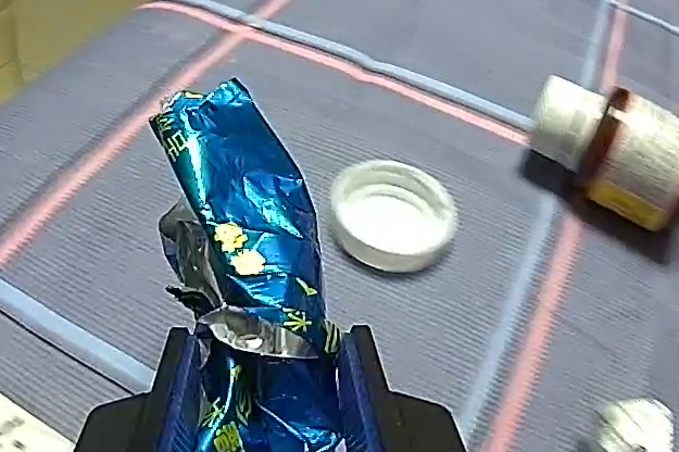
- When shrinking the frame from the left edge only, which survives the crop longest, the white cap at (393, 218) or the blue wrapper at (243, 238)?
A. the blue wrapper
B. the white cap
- B
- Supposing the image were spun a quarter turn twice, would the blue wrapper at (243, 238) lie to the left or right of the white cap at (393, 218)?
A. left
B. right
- B
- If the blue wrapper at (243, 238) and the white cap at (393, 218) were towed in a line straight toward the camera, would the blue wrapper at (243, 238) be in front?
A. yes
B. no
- A
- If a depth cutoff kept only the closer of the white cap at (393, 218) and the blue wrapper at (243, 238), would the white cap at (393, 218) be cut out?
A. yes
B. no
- A
